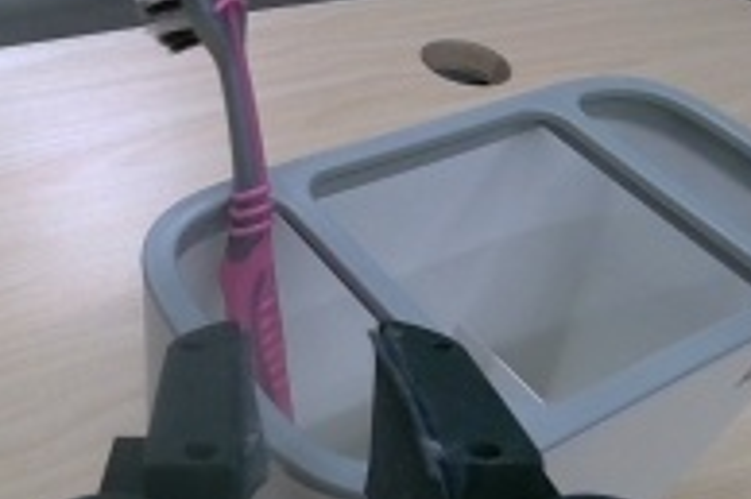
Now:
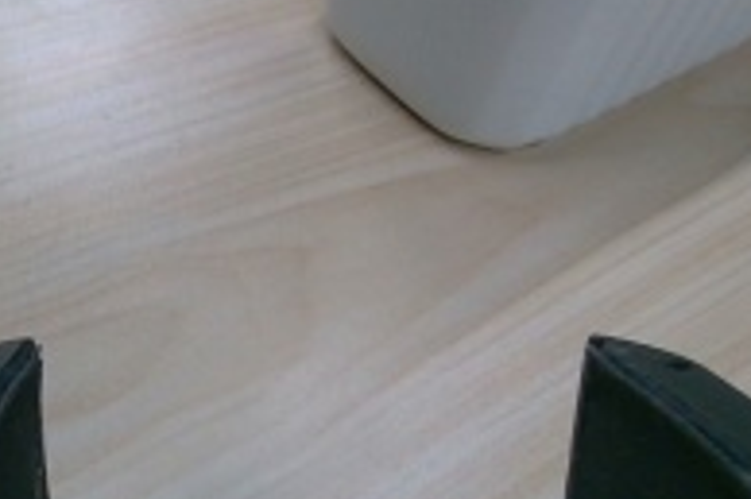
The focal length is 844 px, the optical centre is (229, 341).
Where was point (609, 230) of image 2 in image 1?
out of view
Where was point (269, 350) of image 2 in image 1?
out of view
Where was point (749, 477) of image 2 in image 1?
on the gripper
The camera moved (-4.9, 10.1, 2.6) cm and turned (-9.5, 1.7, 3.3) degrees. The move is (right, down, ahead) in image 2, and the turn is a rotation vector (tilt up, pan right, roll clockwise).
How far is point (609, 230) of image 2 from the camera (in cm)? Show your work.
Same point in image 1: out of view, so can't triangulate
Estimated depth: about 18.2 cm
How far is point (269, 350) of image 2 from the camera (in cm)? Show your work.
Same point in image 1: out of view, so can't triangulate
Estimated depth: about 15.8 cm
